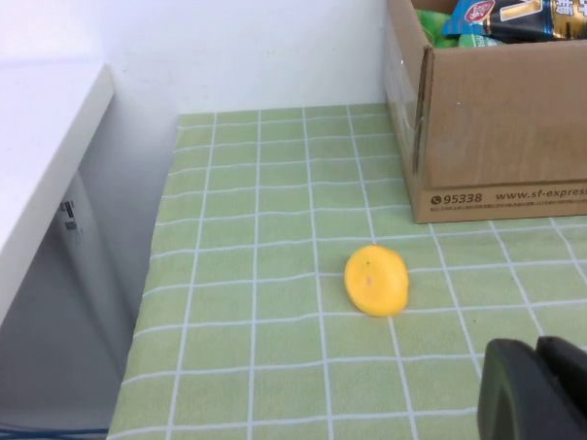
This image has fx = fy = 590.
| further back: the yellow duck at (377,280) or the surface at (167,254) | the surface at (167,254) |
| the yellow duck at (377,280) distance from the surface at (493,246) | 4.5 in |
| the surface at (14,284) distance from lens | 18.0 in |
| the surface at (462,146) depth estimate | 17.3 in |
